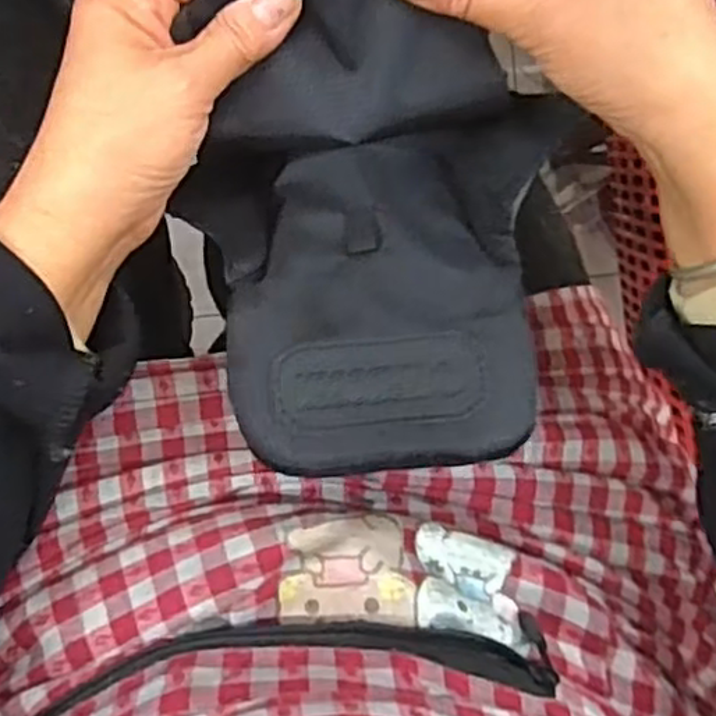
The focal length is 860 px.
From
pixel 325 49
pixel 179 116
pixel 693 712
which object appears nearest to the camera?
pixel 179 116

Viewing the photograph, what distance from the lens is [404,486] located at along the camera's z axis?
1.188 ft

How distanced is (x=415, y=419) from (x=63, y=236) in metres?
0.136

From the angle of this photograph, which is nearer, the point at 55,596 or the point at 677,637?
the point at 55,596

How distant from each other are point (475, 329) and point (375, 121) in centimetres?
9.4

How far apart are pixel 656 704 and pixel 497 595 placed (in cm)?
7.2

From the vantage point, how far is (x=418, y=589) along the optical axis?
322 millimetres

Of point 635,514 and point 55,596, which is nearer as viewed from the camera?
point 55,596

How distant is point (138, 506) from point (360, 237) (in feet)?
0.465

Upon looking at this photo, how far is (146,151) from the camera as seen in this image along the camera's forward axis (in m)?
0.289

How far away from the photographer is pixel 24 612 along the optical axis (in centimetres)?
33.8

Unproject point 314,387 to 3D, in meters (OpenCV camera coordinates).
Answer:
(-0.016, 0.008, 0.300)

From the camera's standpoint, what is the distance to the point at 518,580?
34.7 cm

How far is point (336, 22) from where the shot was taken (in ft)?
1.033

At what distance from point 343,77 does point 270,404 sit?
0.131 m

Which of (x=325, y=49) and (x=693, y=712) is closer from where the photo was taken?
(x=325, y=49)

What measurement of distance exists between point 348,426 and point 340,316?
39 millimetres

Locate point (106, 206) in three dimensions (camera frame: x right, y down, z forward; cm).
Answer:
(-8.8, -5.3, 29.0)

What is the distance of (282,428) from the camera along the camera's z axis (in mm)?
299

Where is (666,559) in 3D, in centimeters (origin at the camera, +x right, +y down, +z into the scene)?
(13.0, 8.1, 39.2)

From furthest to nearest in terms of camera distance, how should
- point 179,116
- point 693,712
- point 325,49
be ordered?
point 693,712 > point 325,49 > point 179,116

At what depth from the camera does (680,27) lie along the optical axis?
0.273 metres

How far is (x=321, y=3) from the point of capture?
31.0cm
